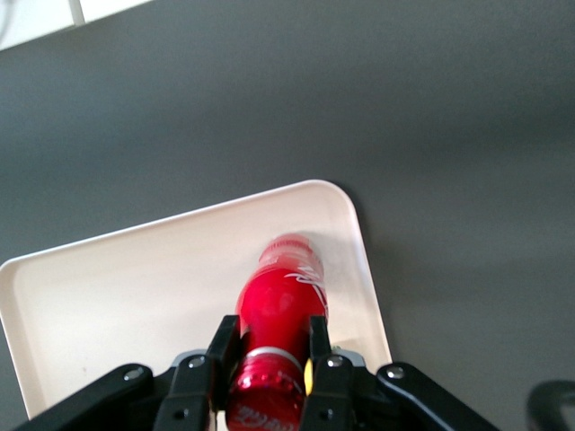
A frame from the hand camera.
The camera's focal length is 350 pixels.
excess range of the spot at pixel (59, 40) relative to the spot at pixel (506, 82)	2.2 in.
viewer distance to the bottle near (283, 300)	5.7 in.
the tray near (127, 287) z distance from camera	13.0 in.
